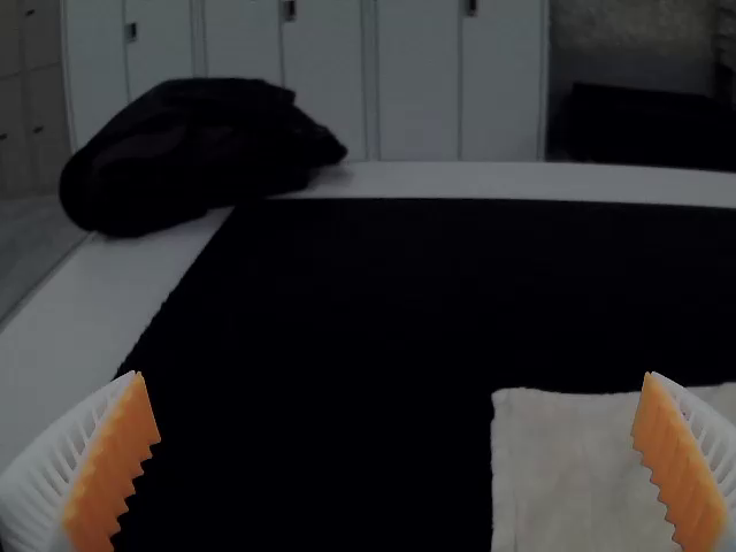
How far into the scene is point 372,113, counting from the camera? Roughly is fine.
3.5 metres
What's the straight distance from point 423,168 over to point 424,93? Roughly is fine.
2.5 metres
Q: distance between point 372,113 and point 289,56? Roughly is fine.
0.6 metres
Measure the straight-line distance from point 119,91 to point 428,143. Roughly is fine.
1.9 metres
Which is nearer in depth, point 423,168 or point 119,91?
Point 423,168
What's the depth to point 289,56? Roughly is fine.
3.3 metres
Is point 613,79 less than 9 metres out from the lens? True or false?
True
